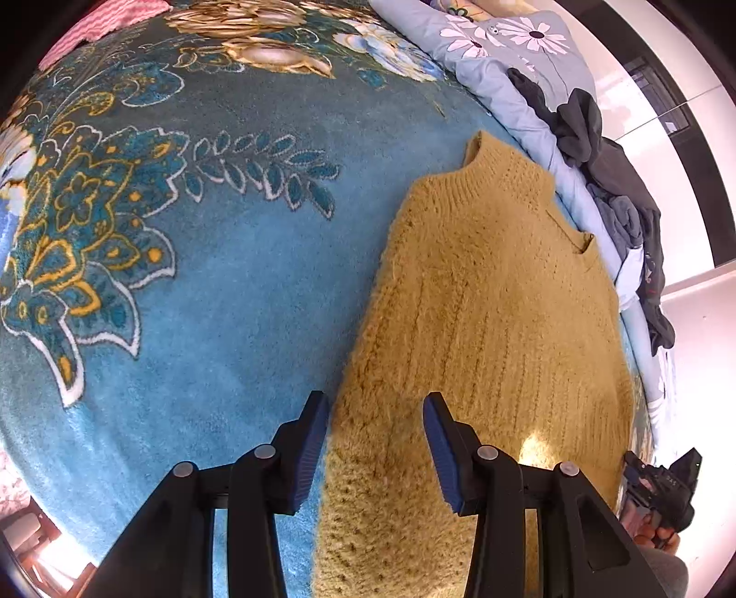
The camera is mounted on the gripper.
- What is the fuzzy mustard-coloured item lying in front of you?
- It is a knitted sweater.
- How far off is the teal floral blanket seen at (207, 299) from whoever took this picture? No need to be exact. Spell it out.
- eleven centimetres
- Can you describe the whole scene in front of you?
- A mustard knitted sweater is laid out on a blue floral blanket, with your black gripper fingers in the foreground. Along the far side are a pale blue quilt and a heap of dark clothing. Another black gripper, held by a hand, is visible at the right edge.
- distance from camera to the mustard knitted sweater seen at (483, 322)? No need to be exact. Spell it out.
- eighteen centimetres
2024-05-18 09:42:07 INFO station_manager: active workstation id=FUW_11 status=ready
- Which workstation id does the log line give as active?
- FUW_11
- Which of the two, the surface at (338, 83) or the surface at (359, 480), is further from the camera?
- the surface at (338, 83)
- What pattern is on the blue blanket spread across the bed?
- Flowers and leafy sprigs
